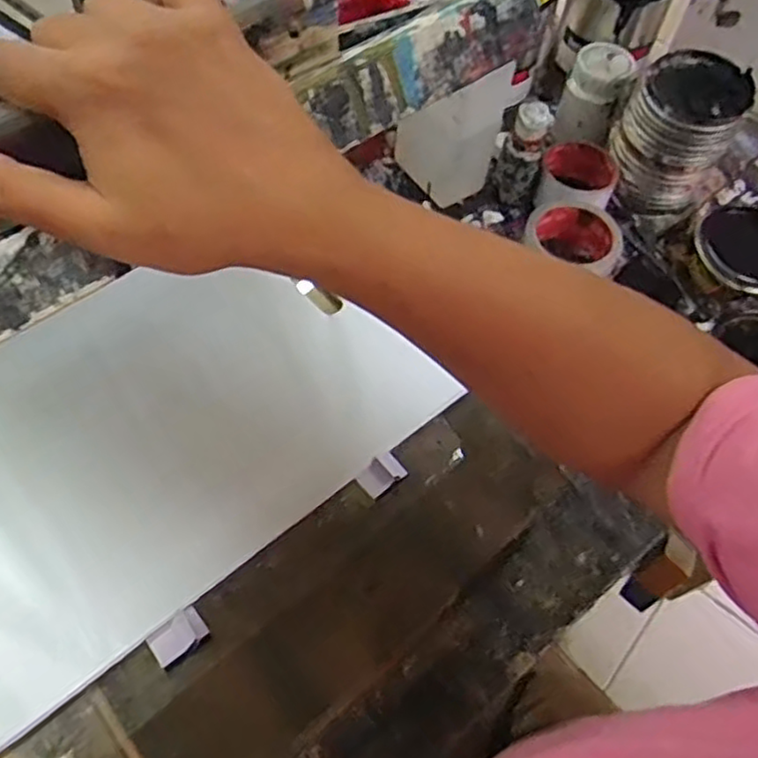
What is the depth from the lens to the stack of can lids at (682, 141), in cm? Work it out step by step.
Opposite edges: (719, 54), (635, 212)
Actual size across the line of sight: about 18.3 cm
Apparent size = sqrt((719 - 635)^2 + (212 - 54)^2) = 179 px
Focal length: about 690 px
Depth = focal length * actual size / apparent size = 690 * 18.3 / 179 = 70.5 cm
